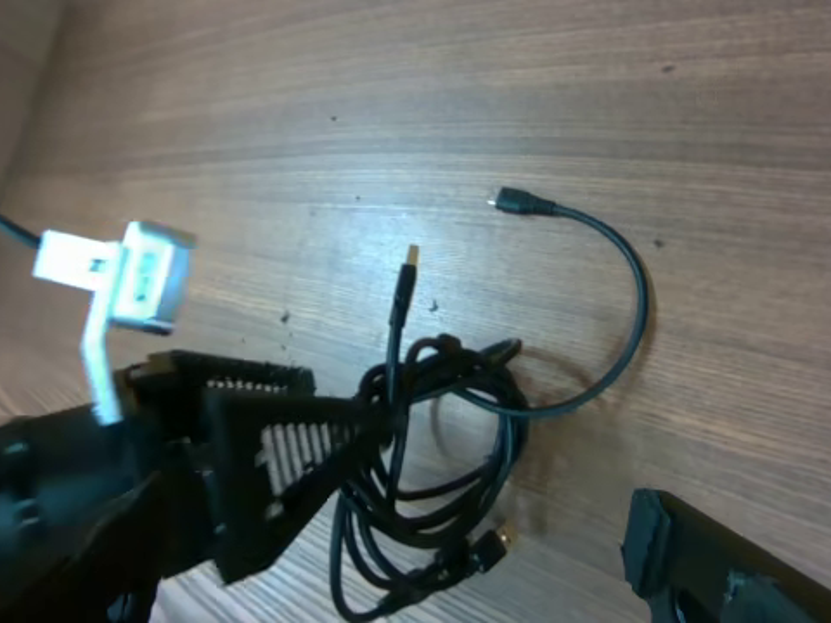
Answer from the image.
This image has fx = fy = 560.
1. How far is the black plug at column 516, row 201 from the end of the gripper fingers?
30.4cm
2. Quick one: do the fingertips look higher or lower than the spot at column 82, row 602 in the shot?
higher
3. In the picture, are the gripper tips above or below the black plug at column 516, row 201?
below
